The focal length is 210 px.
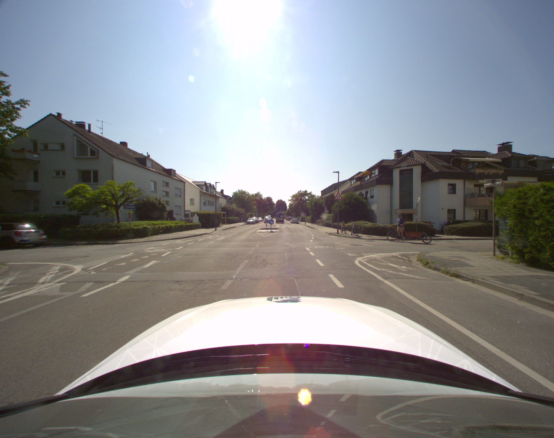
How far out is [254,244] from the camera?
11568 millimetres

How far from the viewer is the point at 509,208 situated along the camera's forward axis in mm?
6691

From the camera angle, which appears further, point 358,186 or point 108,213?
point 358,186

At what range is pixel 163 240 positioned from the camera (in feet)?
50.2

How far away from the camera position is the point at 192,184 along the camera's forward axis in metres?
42.9

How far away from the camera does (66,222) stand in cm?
1614

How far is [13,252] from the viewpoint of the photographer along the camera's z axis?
415 inches

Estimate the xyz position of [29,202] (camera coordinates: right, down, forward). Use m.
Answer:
(-24.80, -1.49, 20.47)

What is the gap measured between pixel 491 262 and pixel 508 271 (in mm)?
1200

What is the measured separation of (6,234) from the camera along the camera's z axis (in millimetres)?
11410

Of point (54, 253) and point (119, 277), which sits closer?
point (119, 277)

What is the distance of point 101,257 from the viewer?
8.54 metres

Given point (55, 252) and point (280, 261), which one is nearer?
point (280, 261)

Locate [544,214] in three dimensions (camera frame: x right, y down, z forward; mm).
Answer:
(7255, -98, 5715)

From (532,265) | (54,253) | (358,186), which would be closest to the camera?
(532,265)

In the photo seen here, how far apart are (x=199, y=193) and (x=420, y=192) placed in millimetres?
38384

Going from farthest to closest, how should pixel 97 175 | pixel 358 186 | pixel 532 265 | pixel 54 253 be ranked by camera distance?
pixel 358 186 > pixel 97 175 > pixel 54 253 > pixel 532 265

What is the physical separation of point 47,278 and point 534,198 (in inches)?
539

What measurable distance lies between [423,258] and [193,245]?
11.0 metres

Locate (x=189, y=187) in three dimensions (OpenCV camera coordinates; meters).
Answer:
(-19.03, -6.20, 42.94)

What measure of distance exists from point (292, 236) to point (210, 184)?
3838 centimetres

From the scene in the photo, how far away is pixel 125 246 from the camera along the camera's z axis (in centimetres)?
1218

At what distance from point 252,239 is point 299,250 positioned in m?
5.56
